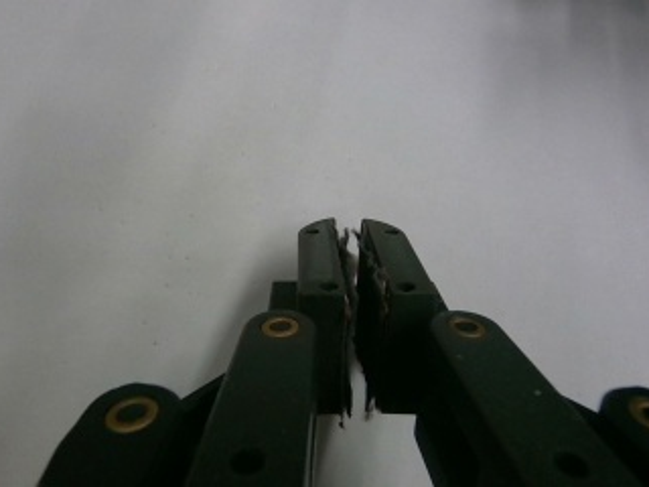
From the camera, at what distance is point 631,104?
17.3cm

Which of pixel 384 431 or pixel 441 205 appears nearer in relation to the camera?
pixel 384 431

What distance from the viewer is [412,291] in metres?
0.075

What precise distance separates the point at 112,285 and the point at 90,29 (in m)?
0.083

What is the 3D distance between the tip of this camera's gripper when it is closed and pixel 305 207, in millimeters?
19

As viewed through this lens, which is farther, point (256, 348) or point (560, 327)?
point (560, 327)

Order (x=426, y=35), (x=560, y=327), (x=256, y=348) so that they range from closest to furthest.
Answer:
(x=256, y=348) → (x=560, y=327) → (x=426, y=35)

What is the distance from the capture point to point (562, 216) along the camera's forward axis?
0.466 ft

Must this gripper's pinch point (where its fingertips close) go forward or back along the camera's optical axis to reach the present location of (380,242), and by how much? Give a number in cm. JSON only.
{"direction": "back", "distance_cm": 2.1}

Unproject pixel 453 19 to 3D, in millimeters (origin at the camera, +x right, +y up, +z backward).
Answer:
(49, 86, -171)

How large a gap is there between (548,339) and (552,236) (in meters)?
0.033

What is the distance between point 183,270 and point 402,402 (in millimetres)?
60

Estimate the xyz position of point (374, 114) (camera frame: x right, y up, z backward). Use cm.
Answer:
(1.6, 4.1, -14.2)

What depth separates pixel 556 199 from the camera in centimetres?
14.4

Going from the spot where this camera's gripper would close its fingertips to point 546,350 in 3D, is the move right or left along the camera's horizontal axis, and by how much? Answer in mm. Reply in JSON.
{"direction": "right", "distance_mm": 55}

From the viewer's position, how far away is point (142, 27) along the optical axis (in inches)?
5.34

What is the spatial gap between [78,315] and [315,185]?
6.9 cm

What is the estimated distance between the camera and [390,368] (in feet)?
0.258

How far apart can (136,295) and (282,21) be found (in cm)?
10.5

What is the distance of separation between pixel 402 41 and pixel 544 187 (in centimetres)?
7.1

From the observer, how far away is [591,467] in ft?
0.153

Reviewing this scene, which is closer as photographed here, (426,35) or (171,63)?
(171,63)

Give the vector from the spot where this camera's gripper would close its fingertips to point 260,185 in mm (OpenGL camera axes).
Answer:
(-23, 18, -10)

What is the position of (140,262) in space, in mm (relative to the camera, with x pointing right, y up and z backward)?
(-45, -5, -105)

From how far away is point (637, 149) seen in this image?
6.42 inches

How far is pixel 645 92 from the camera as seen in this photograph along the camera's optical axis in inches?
6.99

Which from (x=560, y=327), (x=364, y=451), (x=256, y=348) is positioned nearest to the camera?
(x=256, y=348)
